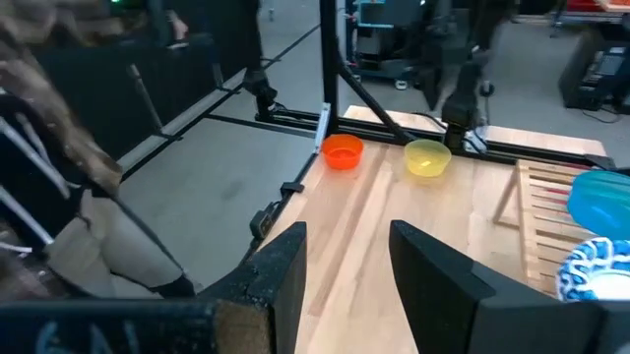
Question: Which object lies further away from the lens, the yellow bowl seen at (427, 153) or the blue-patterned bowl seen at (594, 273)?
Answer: yellow bowl

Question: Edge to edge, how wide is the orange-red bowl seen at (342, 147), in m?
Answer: 0.109

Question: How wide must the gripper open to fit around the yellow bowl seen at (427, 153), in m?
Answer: 0.114

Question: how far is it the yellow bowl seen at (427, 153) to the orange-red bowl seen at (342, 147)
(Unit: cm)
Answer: 22.9

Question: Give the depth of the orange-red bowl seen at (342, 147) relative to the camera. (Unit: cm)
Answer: 89.1

